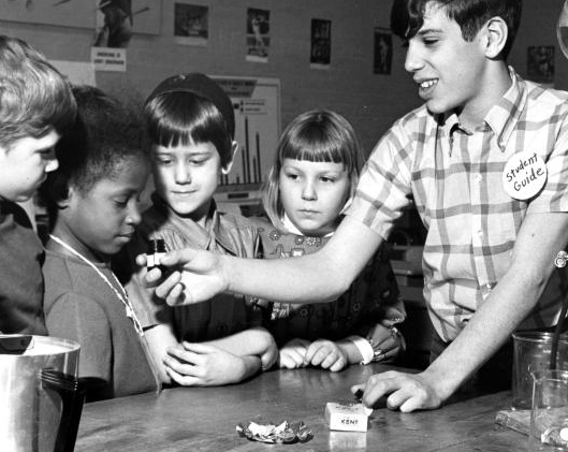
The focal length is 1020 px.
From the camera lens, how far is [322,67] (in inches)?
217

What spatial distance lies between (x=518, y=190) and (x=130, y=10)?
2621 millimetres

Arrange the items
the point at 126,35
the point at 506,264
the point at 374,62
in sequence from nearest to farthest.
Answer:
1. the point at 506,264
2. the point at 126,35
3. the point at 374,62

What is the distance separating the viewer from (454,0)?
2.23 meters

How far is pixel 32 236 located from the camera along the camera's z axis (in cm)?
202

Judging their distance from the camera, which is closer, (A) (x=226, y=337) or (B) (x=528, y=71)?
(A) (x=226, y=337)

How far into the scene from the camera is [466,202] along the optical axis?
91.0 inches

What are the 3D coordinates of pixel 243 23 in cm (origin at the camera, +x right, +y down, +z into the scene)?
(-20, -99, 498)

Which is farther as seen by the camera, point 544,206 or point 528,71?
point 528,71

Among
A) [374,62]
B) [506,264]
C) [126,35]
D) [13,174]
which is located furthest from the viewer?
[374,62]

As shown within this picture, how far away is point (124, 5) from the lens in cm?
434

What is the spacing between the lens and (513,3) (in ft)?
7.62

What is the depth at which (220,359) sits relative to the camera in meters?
2.09

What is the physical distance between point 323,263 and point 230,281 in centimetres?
25

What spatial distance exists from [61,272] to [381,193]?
763mm

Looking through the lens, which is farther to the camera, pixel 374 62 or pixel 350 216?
pixel 374 62

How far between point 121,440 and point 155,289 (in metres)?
0.63

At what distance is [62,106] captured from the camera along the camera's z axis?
200 centimetres

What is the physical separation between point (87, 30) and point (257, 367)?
7.78 feet

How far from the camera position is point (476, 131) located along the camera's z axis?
2.32 meters

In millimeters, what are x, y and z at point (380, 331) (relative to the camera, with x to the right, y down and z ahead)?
(250, 273, 2642)

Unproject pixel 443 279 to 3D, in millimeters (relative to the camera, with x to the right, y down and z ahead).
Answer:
(371, 125, 2373)

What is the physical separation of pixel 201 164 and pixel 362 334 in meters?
0.61
